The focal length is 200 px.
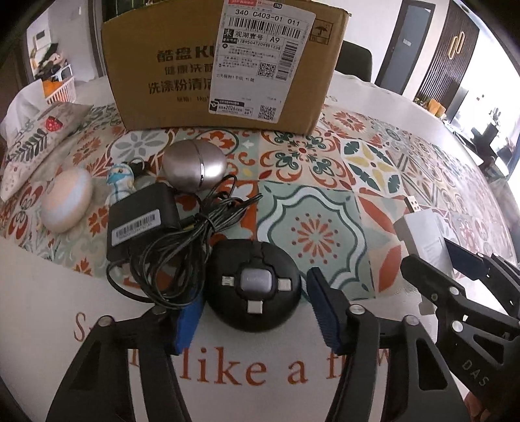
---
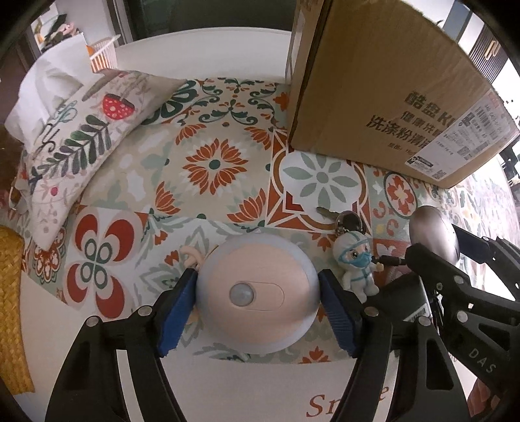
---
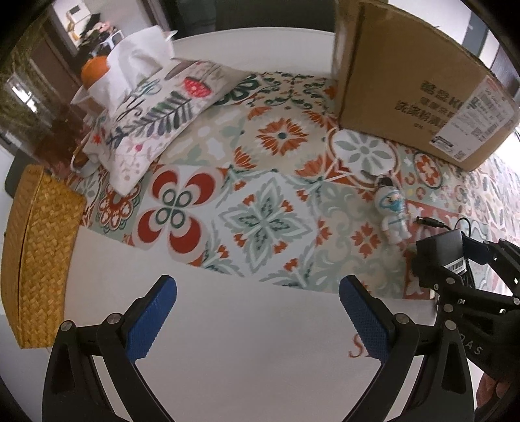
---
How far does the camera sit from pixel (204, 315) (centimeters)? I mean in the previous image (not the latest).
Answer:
9.6
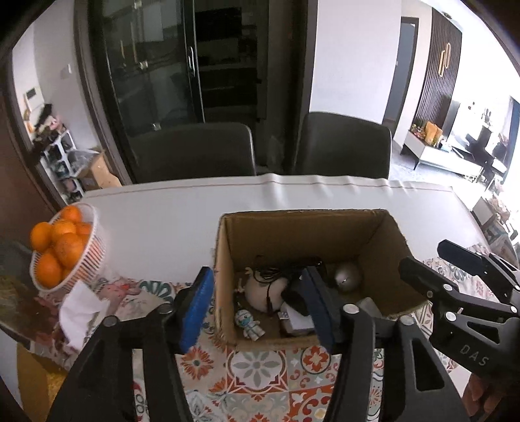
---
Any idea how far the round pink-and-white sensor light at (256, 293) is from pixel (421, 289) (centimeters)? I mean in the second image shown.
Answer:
12.5
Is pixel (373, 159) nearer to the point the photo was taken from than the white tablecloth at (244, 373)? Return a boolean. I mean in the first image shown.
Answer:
false
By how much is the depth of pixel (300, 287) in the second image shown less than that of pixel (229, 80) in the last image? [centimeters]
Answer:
235.6
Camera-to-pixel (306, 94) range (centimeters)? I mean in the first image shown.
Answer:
16.4
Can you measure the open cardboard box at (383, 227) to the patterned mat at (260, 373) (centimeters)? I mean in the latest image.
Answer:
28.8
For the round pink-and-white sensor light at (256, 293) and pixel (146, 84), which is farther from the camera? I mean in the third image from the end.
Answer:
pixel (146, 84)
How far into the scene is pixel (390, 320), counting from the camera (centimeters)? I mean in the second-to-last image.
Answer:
6.1
